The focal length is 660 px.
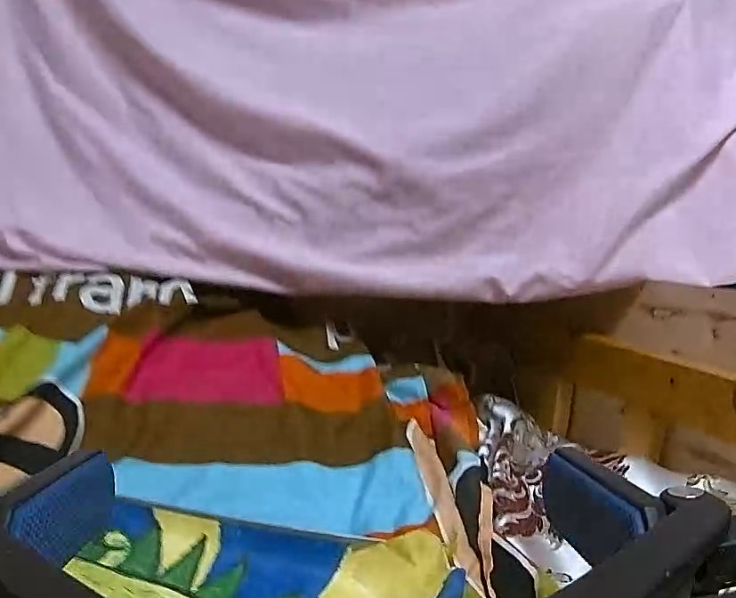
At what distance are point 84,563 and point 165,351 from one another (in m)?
0.243

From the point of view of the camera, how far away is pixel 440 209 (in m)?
0.704

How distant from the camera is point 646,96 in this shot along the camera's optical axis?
69.4 centimetres

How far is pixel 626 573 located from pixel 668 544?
11 millimetres

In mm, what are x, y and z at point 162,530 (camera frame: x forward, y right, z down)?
(466, -154, 176)

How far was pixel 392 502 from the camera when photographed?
53.1cm

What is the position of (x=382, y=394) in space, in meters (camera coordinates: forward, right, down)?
(0.625, 0.014, 0.090)

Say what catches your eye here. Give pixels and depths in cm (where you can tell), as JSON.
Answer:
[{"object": "pink sheet", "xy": [286, 81], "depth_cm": 73.6}, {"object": "patterned satin cloth", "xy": [535, 464]}]

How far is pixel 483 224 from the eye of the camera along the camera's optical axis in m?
0.708

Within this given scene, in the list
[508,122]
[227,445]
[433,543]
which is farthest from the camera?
[508,122]

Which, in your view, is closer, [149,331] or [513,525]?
[513,525]

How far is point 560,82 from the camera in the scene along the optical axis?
0.694 meters

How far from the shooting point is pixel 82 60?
0.787 metres

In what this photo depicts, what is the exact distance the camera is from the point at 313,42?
74.5 centimetres

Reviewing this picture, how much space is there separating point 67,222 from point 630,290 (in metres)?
0.648

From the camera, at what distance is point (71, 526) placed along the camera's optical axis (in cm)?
10.1

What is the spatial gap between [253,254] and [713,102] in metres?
0.564

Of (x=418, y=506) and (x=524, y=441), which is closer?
(x=418, y=506)
